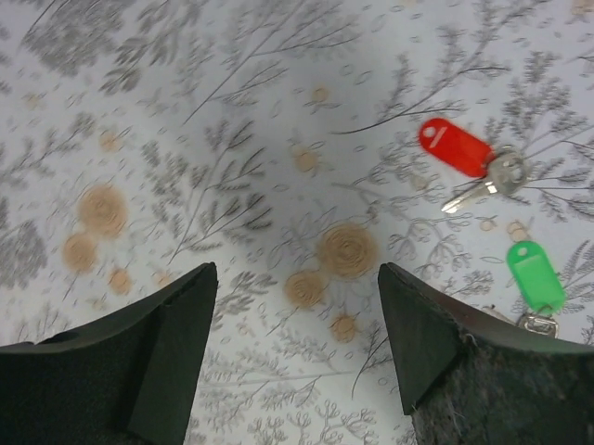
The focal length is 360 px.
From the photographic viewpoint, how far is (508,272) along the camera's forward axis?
0.230 meters

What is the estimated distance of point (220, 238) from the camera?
25.8 cm

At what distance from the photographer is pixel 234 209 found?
25.2 cm

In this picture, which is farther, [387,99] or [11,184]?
[11,184]

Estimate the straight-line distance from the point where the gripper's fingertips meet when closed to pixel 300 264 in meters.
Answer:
0.103

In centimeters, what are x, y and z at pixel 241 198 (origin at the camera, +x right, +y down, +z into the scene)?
(-4.0, -1.9, 25.0)

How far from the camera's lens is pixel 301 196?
0.797 feet

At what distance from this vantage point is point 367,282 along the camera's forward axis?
246 mm

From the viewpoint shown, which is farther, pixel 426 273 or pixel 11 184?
pixel 11 184

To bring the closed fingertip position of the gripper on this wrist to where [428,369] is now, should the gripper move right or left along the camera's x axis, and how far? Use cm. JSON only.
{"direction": "right", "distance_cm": 3.4}

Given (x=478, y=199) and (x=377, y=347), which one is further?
(x=377, y=347)

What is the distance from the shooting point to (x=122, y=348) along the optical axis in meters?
0.072

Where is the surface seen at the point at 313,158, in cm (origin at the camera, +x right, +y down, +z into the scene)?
(0.8, -4.5, 23.7)

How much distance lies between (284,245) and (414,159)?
102 millimetres

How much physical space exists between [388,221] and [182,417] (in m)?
0.170

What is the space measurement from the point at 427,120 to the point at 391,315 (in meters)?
0.139

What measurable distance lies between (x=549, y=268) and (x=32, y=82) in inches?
14.75

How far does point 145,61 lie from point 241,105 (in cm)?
7.4

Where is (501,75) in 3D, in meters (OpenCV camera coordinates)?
(0.118, -0.089, 0.211)

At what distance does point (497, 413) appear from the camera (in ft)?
0.209

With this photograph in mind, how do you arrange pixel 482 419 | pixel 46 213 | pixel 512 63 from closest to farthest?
pixel 482 419 → pixel 512 63 → pixel 46 213

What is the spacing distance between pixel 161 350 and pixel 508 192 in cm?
21.5

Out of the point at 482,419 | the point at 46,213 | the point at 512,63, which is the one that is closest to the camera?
the point at 482,419

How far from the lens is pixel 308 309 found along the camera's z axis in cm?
25.7

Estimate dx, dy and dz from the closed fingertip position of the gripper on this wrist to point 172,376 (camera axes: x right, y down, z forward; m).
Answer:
(-0.034, 0.022, -0.051)

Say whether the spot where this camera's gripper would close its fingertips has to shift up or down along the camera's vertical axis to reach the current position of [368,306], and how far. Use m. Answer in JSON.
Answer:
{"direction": "down", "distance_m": 0.036}

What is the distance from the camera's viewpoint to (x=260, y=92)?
235 millimetres
